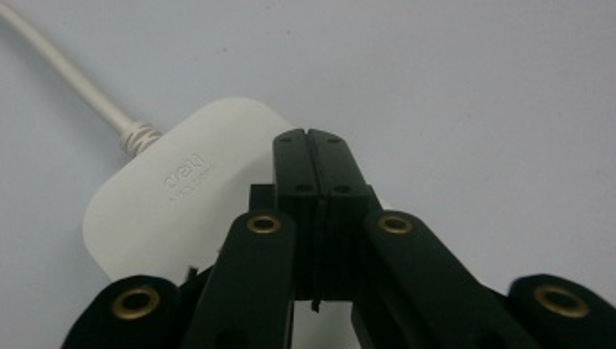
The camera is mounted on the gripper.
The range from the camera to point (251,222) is seventy-nine millimetres.
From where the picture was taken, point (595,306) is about sixty-four millimetres away.
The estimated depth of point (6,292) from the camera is one hundred twenty-one millimetres.
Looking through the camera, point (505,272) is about one hundred forty millimetres away.
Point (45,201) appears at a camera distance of one hundred thirty-six millimetres.
